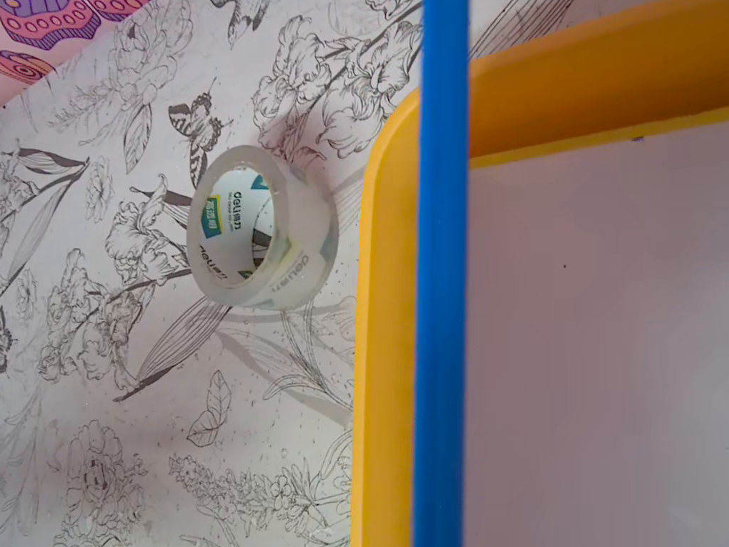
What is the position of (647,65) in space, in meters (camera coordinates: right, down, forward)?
(0.118, -0.080, 0.192)

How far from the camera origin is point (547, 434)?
8.79 inches

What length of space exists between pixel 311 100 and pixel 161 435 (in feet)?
0.984

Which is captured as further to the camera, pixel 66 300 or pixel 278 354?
pixel 66 300

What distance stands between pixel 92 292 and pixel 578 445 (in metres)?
0.507

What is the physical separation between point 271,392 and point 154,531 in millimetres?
181

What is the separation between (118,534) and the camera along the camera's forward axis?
470 mm

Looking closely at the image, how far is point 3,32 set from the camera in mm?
629

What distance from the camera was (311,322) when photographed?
0.359m

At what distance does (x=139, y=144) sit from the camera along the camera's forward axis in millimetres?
522

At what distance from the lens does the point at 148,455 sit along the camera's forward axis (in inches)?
17.96

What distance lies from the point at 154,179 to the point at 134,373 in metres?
0.173

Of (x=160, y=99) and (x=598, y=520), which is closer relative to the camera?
(x=598, y=520)

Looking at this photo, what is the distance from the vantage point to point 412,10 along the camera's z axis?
339mm

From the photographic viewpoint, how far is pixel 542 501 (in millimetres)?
223

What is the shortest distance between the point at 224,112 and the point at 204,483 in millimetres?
293

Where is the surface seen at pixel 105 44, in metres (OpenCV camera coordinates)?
(-0.276, -0.230, 0.586)

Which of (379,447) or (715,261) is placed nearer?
(715,261)

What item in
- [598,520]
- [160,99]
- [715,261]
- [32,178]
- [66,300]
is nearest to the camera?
[715,261]

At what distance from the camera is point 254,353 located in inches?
15.37

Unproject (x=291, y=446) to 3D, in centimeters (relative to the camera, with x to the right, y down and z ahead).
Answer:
(-5.1, 11.9, 35.6)

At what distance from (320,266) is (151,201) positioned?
236 millimetres

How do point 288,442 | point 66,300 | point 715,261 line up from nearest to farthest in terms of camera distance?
point 715,261, point 288,442, point 66,300
